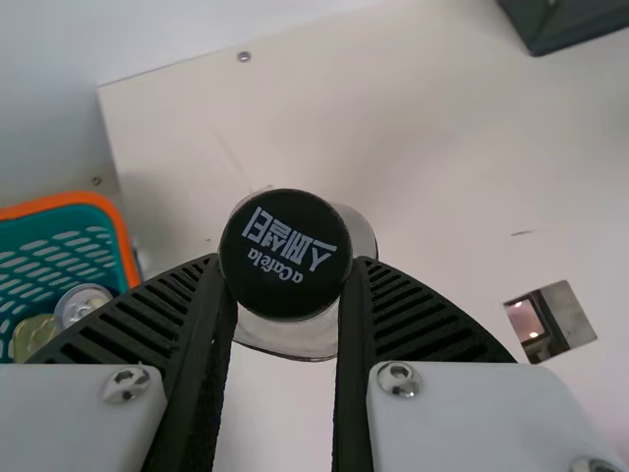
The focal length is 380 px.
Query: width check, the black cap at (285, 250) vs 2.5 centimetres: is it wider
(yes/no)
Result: yes
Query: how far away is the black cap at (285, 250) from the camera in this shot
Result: About 109 millimetres from the camera.
